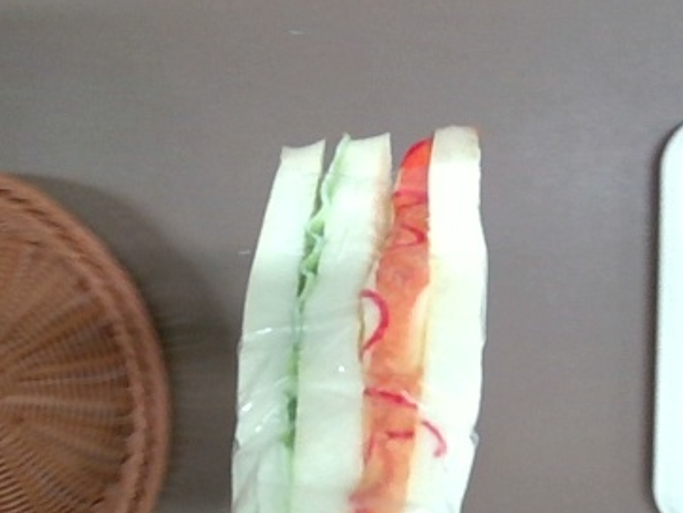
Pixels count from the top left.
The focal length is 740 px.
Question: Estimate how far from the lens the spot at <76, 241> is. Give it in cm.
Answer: 42.8

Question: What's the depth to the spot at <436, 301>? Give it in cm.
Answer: 13.3

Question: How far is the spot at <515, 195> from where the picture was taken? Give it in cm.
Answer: 45.3

